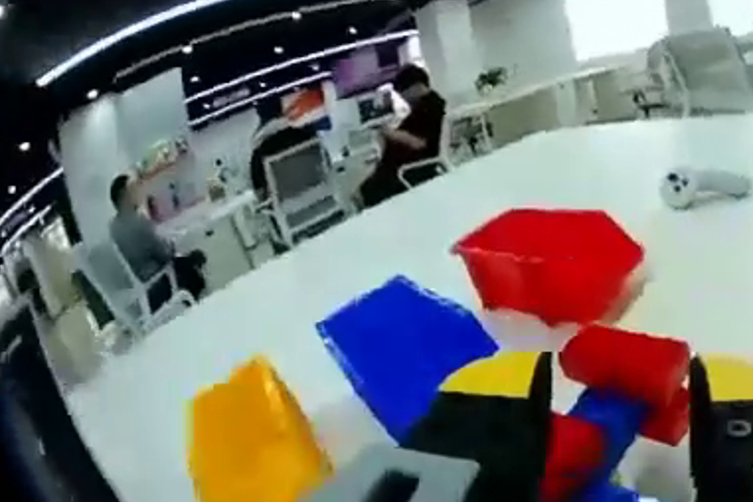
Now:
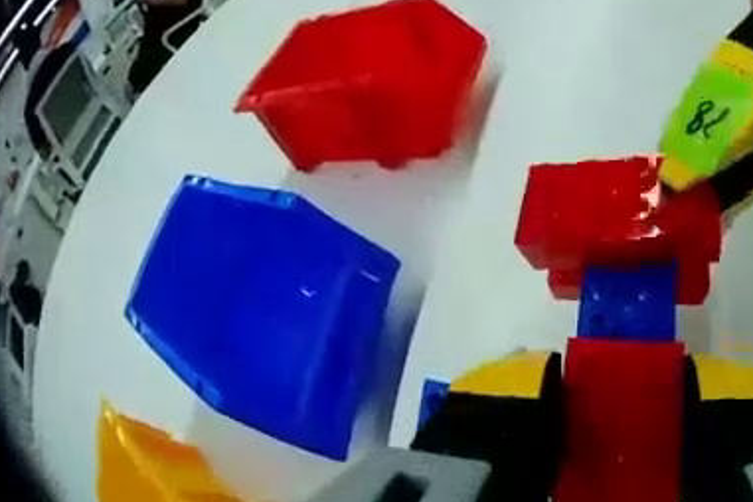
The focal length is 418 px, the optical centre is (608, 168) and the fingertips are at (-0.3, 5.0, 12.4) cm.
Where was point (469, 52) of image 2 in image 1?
[626, 258]
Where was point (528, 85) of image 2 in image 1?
[667, 292]
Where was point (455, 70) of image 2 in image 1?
[611, 269]
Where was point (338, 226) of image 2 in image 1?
[491, 336]
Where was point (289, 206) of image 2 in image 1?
[463, 316]
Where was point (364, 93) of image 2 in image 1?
[537, 267]
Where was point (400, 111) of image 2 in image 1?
[562, 288]
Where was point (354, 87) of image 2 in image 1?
[531, 261]
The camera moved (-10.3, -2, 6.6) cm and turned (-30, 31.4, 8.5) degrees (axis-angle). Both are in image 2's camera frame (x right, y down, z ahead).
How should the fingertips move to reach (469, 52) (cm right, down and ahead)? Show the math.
Match in image 1: (626, 258)
Lens distortion: too large to triangulate
Estimated depth ≈ 29.8 cm
Right of the camera ≈ -10.6 cm
Down from the camera ≈ -8.9 cm
From the fingertips = (right, down, depth) − fingertips = (-10.6, -8.9, 29.8) − (-0.3, 5.0, 12.4) = (-10.3, -13.9, 17.4) cm
Between the fingers? no
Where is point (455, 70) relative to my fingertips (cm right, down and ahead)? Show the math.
Match in image 1: (611, 269)
Lens distortion: too large to triangulate
Estimated depth ≈ 27.7 cm
Right of the camera ≈ -10.9 cm
Down from the camera ≈ -7.0 cm
From the fingertips = (right, down, depth) − fingertips = (-10.9, -7.0, 27.7) − (-0.3, 5.0, 12.4) = (-10.6, -12.0, 15.3) cm
Between the fingers? no
